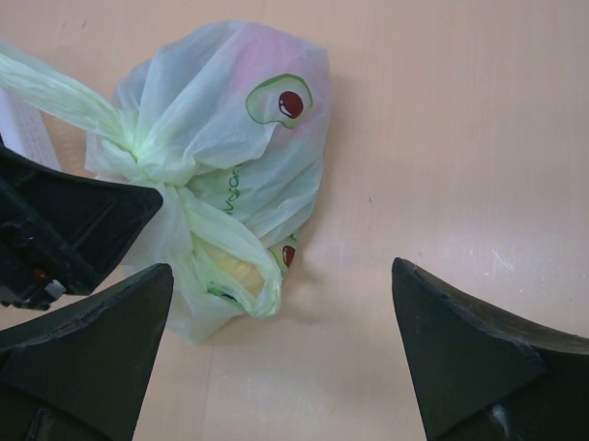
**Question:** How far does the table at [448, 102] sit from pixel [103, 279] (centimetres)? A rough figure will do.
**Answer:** 33 centimetres.

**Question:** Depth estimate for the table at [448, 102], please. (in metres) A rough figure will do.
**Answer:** 0.36 metres.

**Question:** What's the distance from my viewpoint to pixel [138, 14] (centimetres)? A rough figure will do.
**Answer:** 49 centimetres.

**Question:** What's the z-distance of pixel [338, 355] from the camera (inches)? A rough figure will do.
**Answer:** 14 inches.

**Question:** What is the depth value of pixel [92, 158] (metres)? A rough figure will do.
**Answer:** 0.31 metres.

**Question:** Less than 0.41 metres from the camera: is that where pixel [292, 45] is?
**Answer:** Yes.

